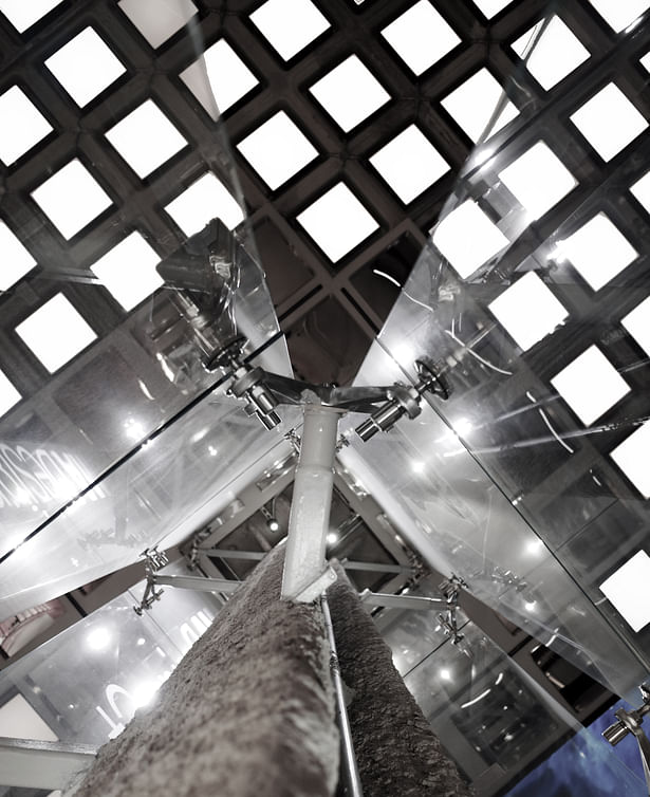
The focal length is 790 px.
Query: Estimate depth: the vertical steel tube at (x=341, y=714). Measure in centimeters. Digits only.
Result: 264
